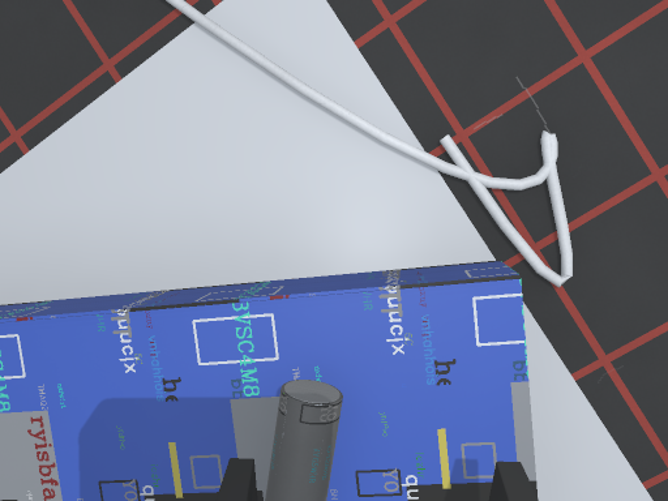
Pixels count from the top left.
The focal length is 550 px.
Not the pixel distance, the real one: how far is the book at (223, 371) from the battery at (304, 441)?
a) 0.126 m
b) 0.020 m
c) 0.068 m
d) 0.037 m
d
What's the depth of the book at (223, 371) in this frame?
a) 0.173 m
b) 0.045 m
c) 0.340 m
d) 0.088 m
a
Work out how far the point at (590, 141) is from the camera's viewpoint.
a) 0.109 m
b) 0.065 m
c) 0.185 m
c
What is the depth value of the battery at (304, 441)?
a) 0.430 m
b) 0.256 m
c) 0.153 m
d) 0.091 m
c
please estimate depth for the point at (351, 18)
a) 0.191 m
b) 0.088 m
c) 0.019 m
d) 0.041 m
a
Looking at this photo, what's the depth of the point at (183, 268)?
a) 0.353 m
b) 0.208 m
b
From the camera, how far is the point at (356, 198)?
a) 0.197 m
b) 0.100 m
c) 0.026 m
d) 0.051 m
a
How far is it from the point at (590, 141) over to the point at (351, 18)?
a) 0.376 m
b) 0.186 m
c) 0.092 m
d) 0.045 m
c
